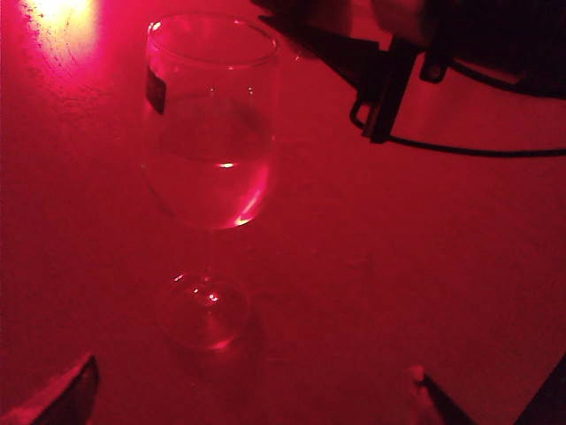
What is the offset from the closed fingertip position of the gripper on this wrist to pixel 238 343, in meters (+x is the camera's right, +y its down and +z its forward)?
(-0.032, 0.065, 0.224)

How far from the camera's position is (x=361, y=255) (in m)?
0.408

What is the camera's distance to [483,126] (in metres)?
0.656

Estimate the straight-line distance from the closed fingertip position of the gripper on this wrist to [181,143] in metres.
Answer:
0.126

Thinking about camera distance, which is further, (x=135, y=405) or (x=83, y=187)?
(x=83, y=187)

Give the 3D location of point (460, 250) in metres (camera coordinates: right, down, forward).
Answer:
(0.184, 0.040, 0.436)

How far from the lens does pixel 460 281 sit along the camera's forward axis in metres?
0.403

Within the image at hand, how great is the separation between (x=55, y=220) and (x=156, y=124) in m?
0.250

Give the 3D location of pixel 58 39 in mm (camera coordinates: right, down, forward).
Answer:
(-369, -277, 641)

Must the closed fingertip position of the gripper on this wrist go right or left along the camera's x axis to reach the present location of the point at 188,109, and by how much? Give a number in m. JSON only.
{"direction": "left", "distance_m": 0.037}

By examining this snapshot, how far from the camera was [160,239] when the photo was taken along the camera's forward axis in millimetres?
383

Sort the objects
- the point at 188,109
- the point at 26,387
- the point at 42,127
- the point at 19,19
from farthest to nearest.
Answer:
the point at 19,19, the point at 42,127, the point at 26,387, the point at 188,109

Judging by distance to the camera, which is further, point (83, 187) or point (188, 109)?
point (83, 187)

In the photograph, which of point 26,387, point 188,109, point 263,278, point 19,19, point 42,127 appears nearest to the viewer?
point 188,109

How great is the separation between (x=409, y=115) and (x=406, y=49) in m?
0.456

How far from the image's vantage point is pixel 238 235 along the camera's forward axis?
403 mm

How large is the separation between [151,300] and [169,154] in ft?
0.598

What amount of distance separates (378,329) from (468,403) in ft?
0.279

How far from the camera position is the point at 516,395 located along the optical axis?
1.060ft

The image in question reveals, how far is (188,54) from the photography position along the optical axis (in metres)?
0.186

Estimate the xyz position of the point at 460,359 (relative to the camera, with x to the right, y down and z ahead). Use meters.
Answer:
(0.143, 0.123, 0.339)

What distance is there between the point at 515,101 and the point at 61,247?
0.765 m

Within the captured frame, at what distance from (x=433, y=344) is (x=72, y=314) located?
0.974ft

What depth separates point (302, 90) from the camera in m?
0.647

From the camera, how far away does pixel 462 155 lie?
58.1 cm

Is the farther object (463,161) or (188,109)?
(463,161)

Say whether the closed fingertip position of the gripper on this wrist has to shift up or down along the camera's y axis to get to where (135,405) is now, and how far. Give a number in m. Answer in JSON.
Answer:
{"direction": "down", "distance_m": 0.093}
